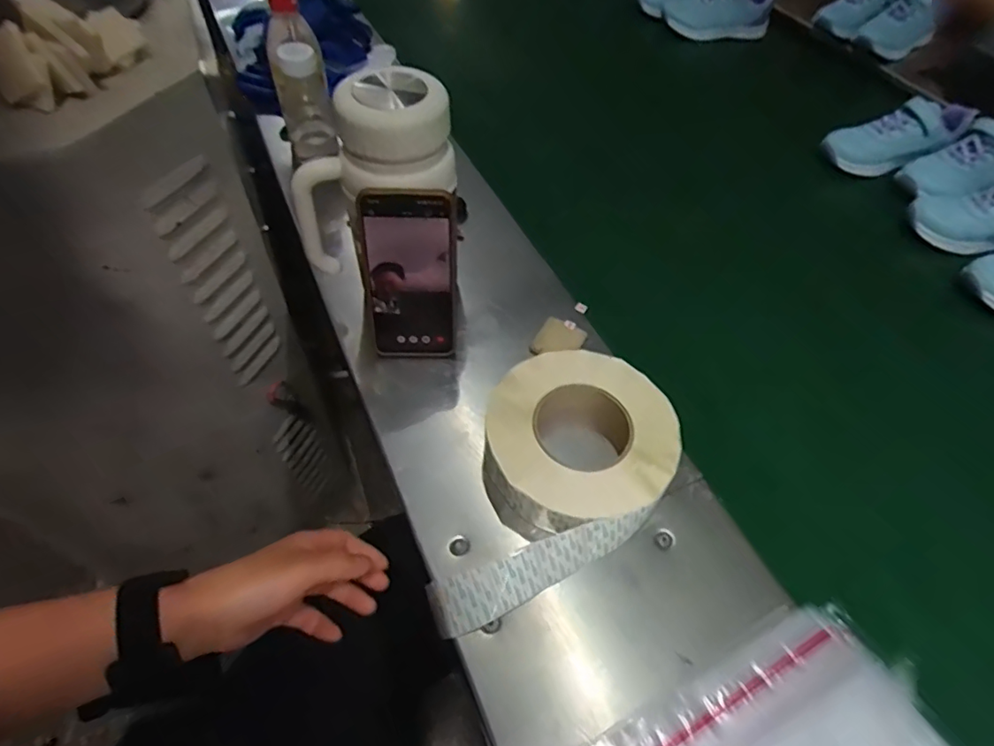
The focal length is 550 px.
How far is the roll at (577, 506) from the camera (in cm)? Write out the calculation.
Edge pixels: (557, 350), (464, 636)
Real span across the view ≈ 23.7 cm
Span in the image = √((557 - 464)² + (636 - 350)²) = 301 px
Distance = focal length · real span / span in the image = 550 · 23.7 / 301 = 43.3 cm
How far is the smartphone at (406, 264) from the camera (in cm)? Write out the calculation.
Edge pixels: (406, 191), (406, 357)
Real span across the view ≈ 14.5 cm
Span in the image = 357 - 191 = 166 px
Distance = focal length · real span / span in the image = 550 · 14.5 / 166 = 48.0 cm
